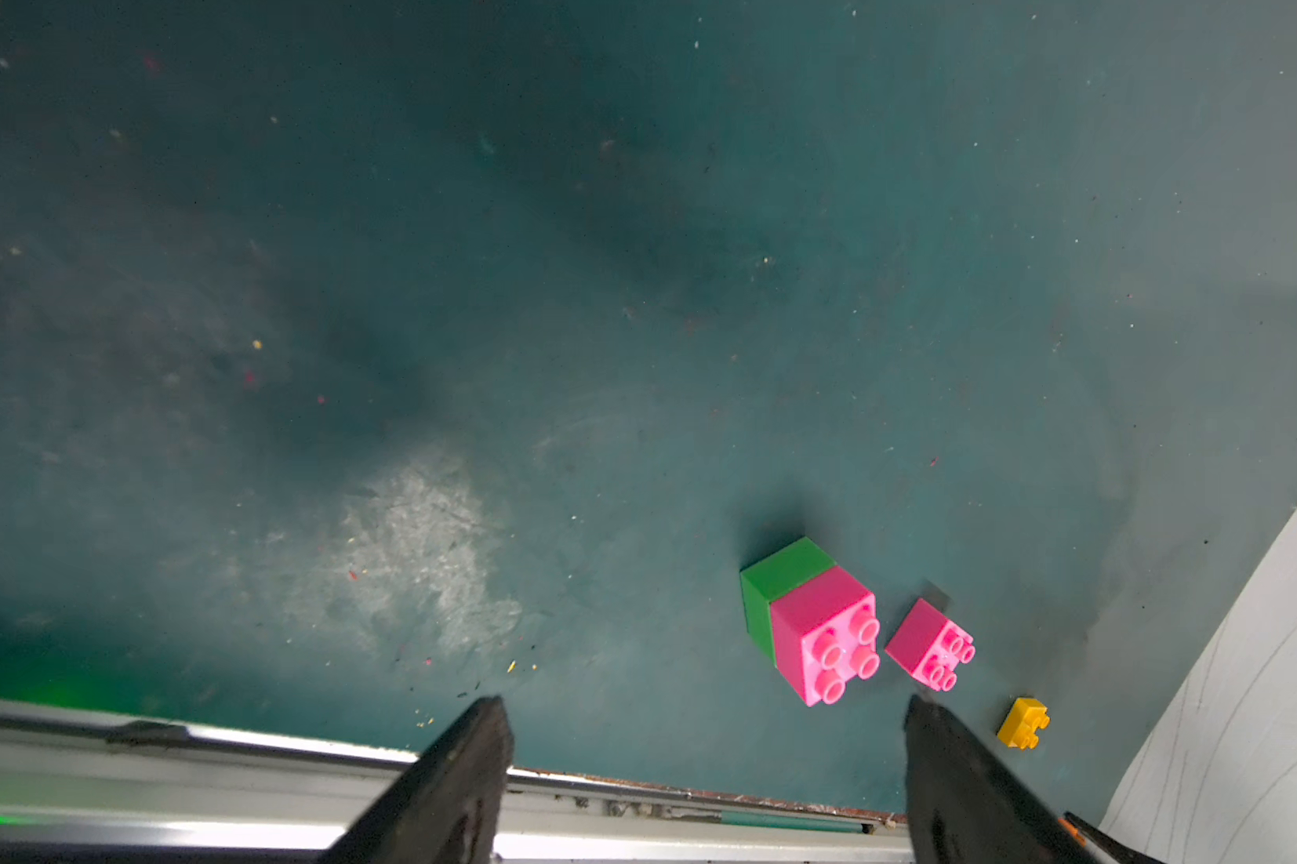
**Determine the physical width of the loose magenta brick located at (931, 645). (Unit: cm)**
around 3.6 centimetres

**Say which is nearer to the lens: the yellow brick located at (1023, 720) or the green brick located at (786, 570).**
the green brick

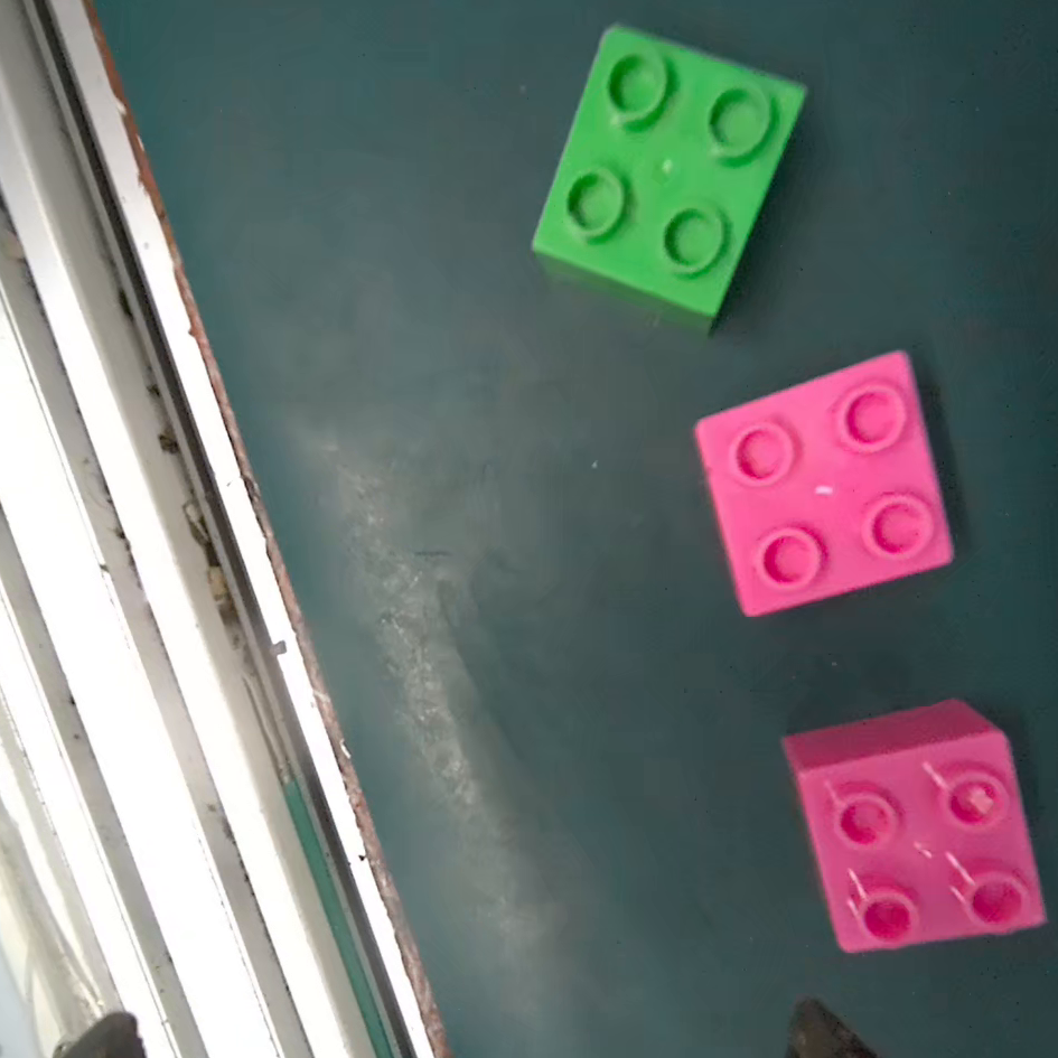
**Determine the physical width of the green brick located at (667, 171). (Unit: cm)**
around 3.2 centimetres

